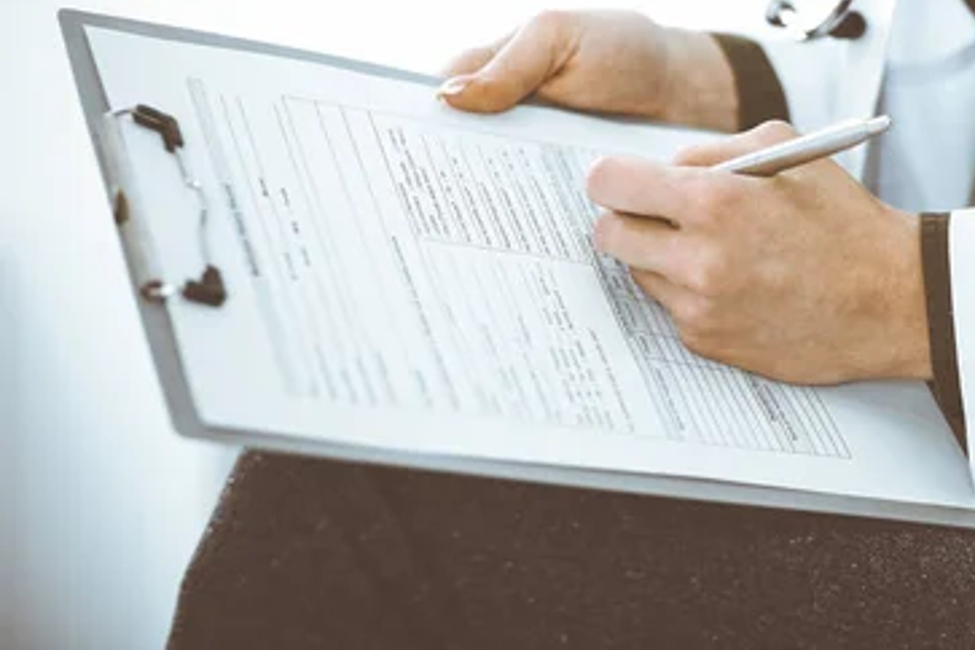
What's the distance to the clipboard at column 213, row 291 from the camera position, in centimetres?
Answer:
Close to 72.4 centimetres.
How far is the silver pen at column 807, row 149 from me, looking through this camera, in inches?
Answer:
It's 32.3 inches away.
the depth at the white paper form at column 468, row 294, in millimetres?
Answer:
About 783 millimetres.
